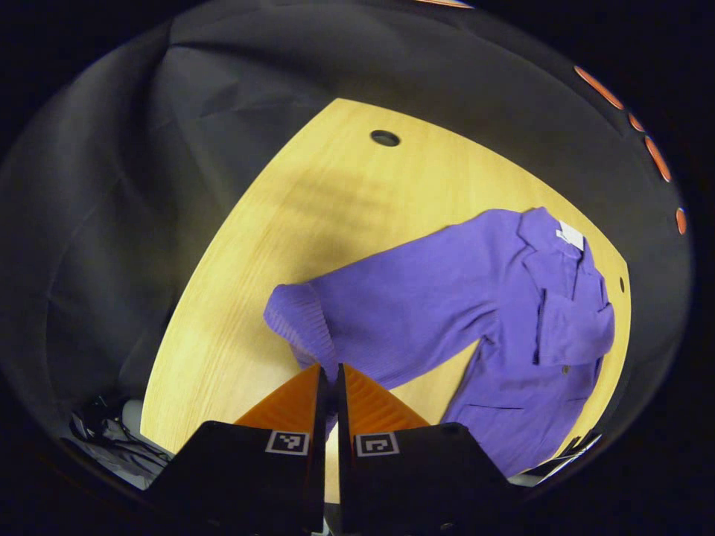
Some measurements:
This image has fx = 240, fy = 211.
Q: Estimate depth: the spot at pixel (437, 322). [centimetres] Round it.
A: 25 centimetres.
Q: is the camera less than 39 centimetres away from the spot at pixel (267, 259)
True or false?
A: True.
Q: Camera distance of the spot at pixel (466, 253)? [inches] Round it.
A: 11 inches.
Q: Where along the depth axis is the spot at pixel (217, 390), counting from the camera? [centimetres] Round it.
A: 19 centimetres.
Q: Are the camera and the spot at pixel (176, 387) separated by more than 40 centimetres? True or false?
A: False.
